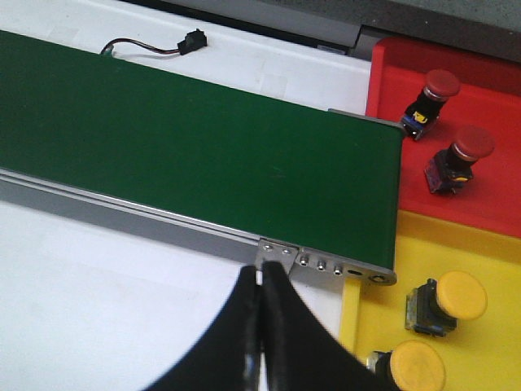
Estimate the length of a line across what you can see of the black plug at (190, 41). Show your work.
Actual size ≈ 3.9 cm
Edges: (178, 47), (205, 35)
Size in pixels = √((205 - 178)² + (47 - 35)²) = 30 px
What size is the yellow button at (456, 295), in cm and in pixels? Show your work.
Actual size ≈ 3.7 cm
Edges: (436, 295), (486, 295)
Size in pixels = 486 - 436 = 50 px
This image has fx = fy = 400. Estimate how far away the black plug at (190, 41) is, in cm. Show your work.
Depth = focal length · actual size / size in pixels = 400 · 3.9 / 30 = 52.0 cm
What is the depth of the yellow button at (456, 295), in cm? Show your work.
Depth = focal length · actual size / size in pixels = 400 · 3.7 / 50 = 29.6 cm
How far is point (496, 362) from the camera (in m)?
0.356
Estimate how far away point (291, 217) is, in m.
0.336
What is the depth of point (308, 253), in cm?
32.3
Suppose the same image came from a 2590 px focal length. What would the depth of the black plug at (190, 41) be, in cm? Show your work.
Depth = focal length · actual size / size in pixels = 2590 · 3.9 / 30 = 336.7 cm
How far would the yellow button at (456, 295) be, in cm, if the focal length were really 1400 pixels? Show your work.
Depth = focal length · actual size / size in pixels = 1400 · 3.7 / 50 = 103.6 cm
